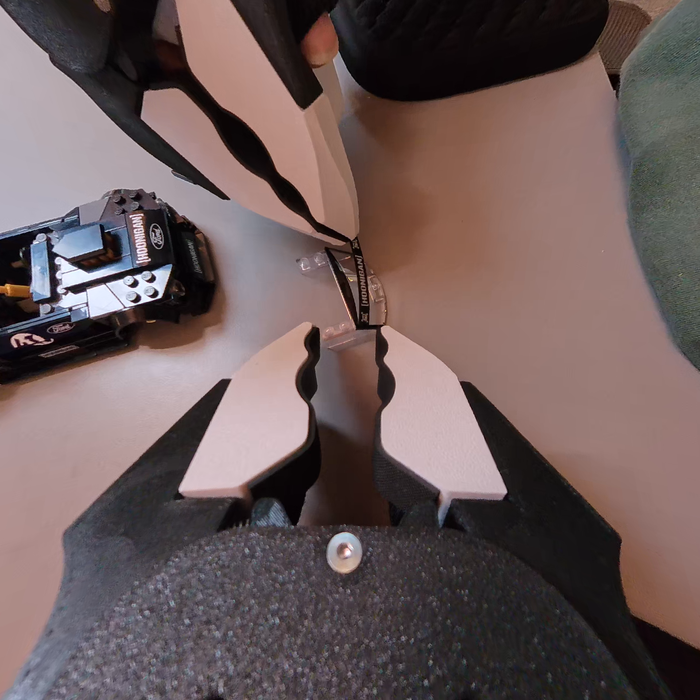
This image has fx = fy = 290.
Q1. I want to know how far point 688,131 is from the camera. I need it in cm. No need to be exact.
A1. about 14 cm

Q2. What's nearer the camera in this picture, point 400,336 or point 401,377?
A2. point 401,377

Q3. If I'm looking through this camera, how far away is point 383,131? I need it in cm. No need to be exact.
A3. about 19 cm

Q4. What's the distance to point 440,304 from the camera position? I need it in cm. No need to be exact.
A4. about 16 cm

